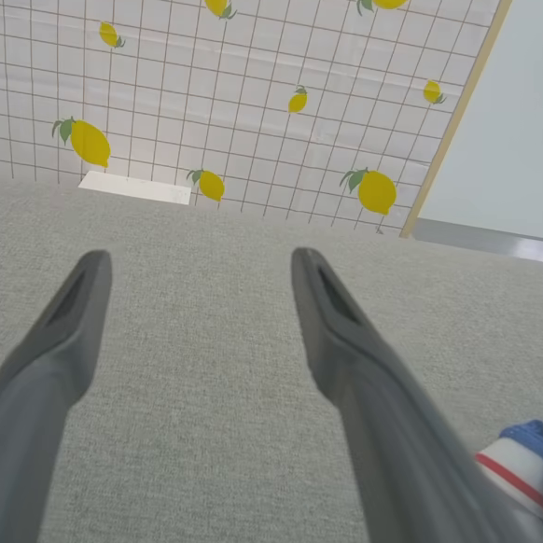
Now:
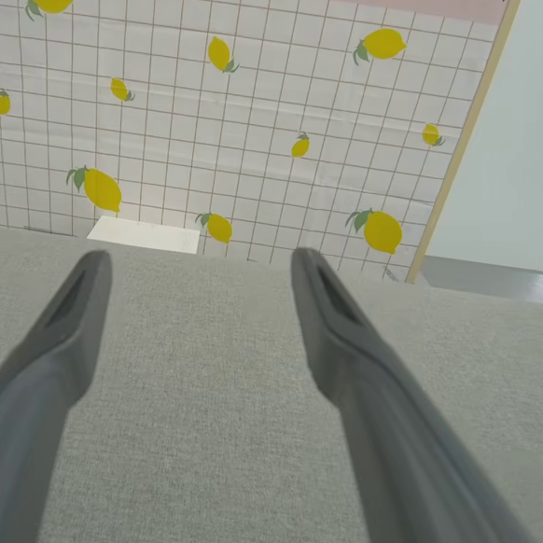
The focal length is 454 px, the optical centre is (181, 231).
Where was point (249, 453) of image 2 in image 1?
[261, 406]
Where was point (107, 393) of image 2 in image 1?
[107, 343]
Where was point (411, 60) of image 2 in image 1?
[417, 11]
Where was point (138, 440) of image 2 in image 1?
[142, 393]
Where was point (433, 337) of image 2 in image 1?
[443, 291]
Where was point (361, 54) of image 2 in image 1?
[365, 3]
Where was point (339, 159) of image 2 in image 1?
[336, 115]
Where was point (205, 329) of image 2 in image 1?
[209, 279]
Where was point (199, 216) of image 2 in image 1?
[190, 173]
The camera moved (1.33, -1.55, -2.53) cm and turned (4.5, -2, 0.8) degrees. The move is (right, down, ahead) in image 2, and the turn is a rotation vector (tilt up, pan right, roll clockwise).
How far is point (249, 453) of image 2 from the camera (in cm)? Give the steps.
In image 1: (261, 406)
Lens distortion: small
Corrected for the turn = (261, 406) rotated by (-4.5, 2, -0.8) degrees = (283, 448)
Disparity in x = 283 - 249 = 34 px
Pixels from centre = 283 - 181 = 102 px
Depth = (focal length * move right - pixels from centre * move ahead) / disparity = (454 * 1.33 - 102 * (-2.53)) / 34 = (603.82 - (-258.06)) / 34 = 861.88 / 34 = 25.3 cm
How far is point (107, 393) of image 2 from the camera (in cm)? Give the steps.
In image 1: (107, 343)
Lens distortion: small
Corrected for the turn = (107, 343) rotated by (-4.5, 2, -0.8) degrees = (124, 382)
Disparity in x = 124 - 107 = 17 px
Pixels from centre = 124 - 181 = -57 px
Depth = (focal length * move right - pixels from centre * move ahead) / disparity = (454 * 1.33 - (-57) * (-2.53)) / 17 = (603.82 - 144.21) / 17 = 459.61 / 17 = 27.0 cm
